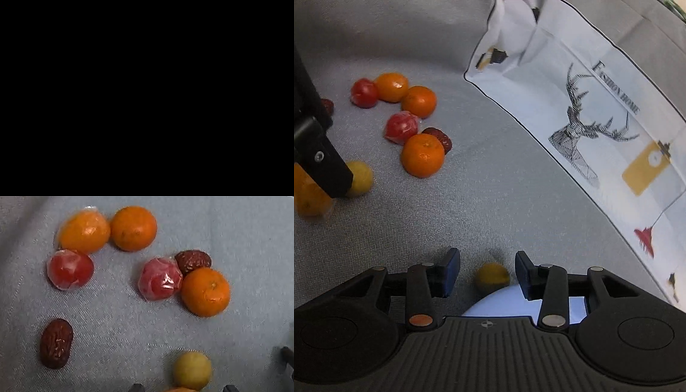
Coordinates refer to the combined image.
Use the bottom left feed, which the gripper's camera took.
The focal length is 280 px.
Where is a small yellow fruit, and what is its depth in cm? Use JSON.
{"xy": [192, 370], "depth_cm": 19.1}
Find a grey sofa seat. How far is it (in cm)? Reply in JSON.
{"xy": [268, 260], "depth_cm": 27.5}
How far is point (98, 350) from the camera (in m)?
0.191
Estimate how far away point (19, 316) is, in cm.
18.1
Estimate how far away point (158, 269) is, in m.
0.205
